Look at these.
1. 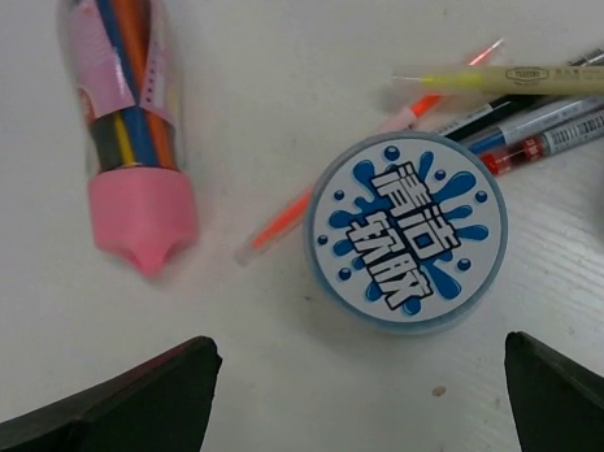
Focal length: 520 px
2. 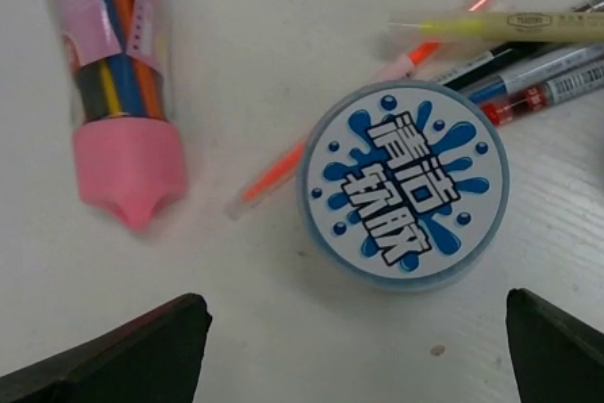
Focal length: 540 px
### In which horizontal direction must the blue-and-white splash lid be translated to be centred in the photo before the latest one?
Left.

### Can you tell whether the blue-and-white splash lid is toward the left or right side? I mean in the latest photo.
Right.

